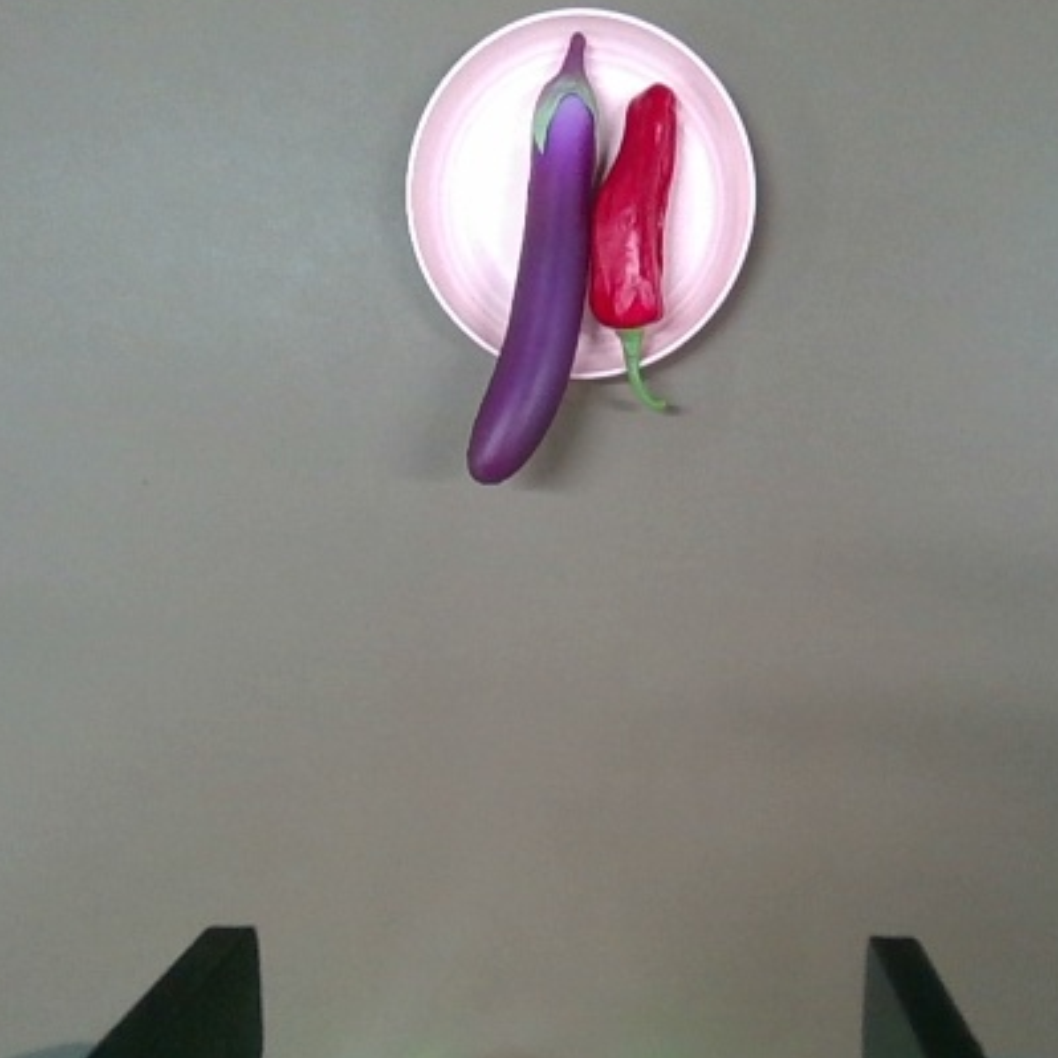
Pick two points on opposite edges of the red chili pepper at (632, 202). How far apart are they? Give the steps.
Actual size ≈ 15.0 cm
Opposite edges: (625, 373), (637, 95)
Size in pixels = √((637 − 625)² + (373 − 95)²) = 278 px
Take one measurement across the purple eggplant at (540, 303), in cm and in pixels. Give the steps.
Actual size ≈ 22.6 cm
Opposite edges: (507, 476), (585, 75)
Size in pixels = √((585 − 507)² + (476 − 75)²) = 409 px
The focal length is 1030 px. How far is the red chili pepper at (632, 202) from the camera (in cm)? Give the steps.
Depth = focal length × actual size ÷ size in pixels = 1030 × 15.0 ÷ 278 = 55.6 cm
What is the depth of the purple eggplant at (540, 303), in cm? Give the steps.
Depth = focal length × actual size ÷ size in pixels = 1030 × 22.6 ÷ 409 = 56.9 cm
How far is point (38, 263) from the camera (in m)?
0.625
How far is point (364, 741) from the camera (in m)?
0.685
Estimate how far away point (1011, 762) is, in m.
0.667
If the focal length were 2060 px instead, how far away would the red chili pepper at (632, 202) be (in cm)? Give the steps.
Depth = focal length × actual size ÷ size in pixels = 2060 × 15.0 ÷ 278 = 111.2 cm
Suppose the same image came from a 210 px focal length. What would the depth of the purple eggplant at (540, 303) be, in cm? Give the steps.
Depth = focal length × actual size ÷ size in pixels = 210 × 22.6 ÷ 409 = 11.6 cm
